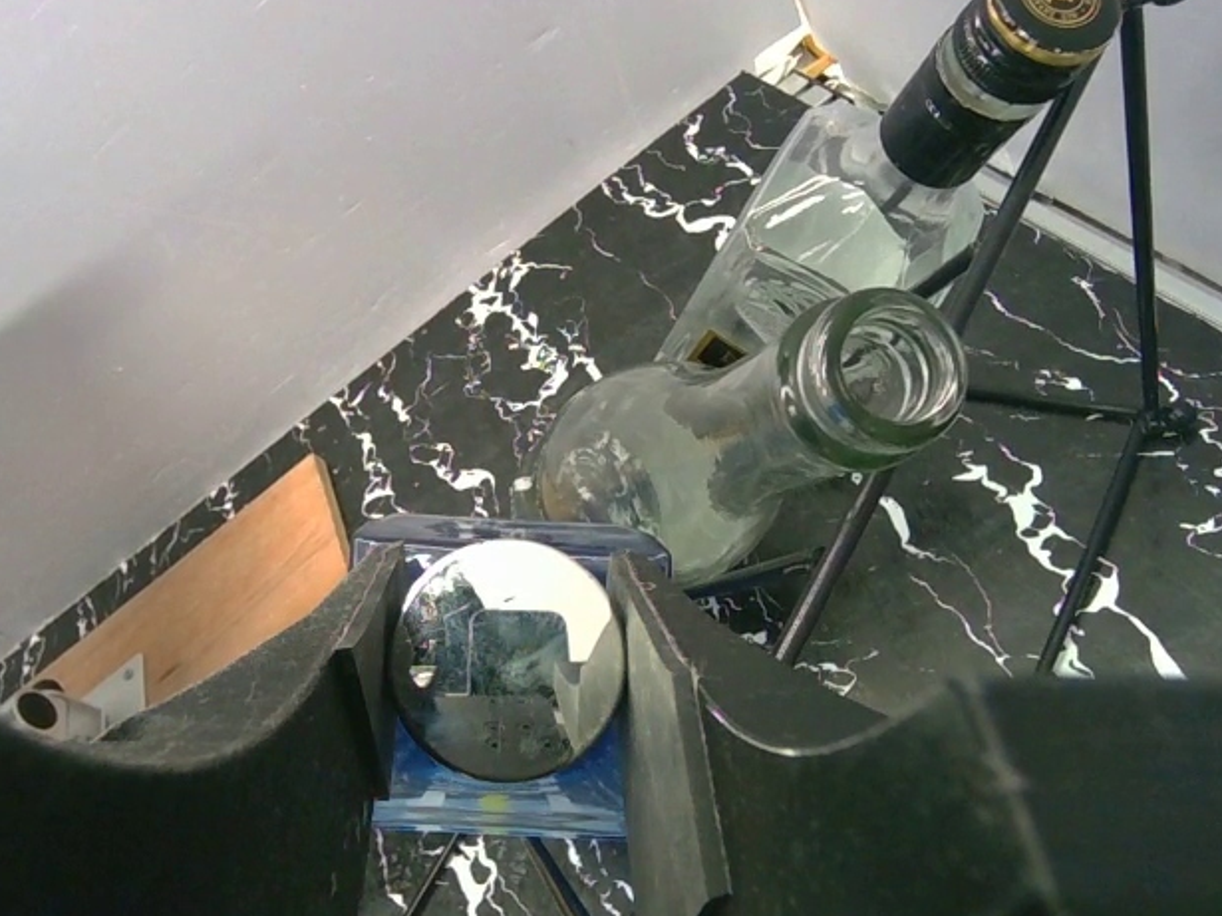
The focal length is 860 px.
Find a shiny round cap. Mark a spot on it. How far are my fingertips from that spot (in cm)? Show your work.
Where the fingertips would meet: at (478, 562), depth ≈ 14.9 cm
Shiny round cap: at (507, 668), depth ≈ 11.8 cm
Ahead = object depth - fingertip depth = 11.8 - 14.9 = -3.1 cm
Right of the fingertips ≈ 0.6 cm
Down from the fingertips ≈ 1.1 cm
Total distance = sqrt(ahead^2 + right^2 + down^2) = sqrt((-3.1)^2 + 0.6^2 + 1.1^2) = 3.3 cm
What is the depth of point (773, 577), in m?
0.389
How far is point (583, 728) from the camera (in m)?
0.117
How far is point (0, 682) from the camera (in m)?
0.712
